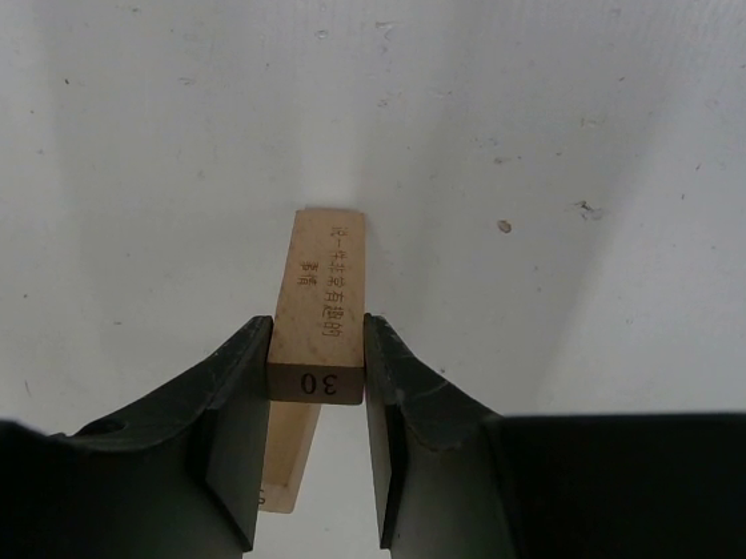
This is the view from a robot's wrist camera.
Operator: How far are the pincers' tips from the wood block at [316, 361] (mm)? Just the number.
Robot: 21
